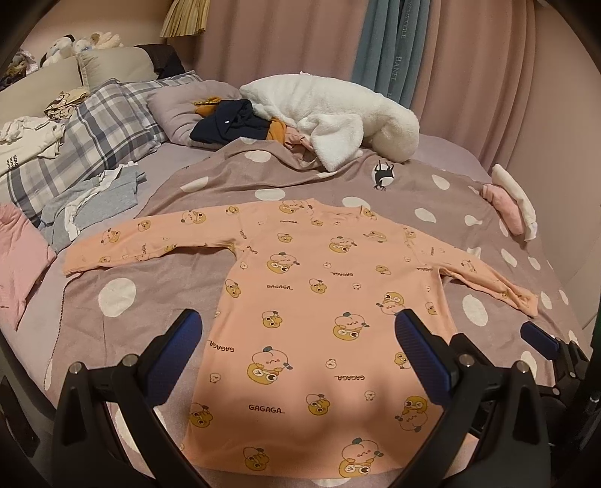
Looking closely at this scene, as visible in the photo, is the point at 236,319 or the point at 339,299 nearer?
the point at 236,319

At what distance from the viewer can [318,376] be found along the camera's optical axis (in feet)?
0.681

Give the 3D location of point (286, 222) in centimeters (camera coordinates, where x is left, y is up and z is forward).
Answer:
(2.7, 4.1, 40.5)

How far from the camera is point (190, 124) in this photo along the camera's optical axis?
24.67 inches

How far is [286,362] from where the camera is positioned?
0.216 meters

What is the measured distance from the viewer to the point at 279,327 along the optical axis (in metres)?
0.246

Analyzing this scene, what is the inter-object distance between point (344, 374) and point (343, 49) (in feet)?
4.636

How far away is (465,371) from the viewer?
5.3cm

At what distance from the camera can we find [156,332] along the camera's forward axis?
0.690ft

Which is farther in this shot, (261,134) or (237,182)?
(261,134)

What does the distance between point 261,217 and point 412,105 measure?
1179 mm

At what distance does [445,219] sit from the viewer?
20.06 inches

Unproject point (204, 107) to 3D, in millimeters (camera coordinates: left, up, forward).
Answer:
(335, 475, 638)

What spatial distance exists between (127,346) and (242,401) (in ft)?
0.475

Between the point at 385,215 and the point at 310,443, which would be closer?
the point at 310,443

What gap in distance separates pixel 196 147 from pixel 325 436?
76.7 centimetres

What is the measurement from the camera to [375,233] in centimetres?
41.6

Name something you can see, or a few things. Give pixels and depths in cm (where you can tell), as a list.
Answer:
- white fluffy garment [338, 120]: 52.9 cm
- small peach long-sleeved shirt [312, 300]: 28.2 cm
- taupe blanket [124, 300]: 22.7 cm
- plaid pillow [94, 139]
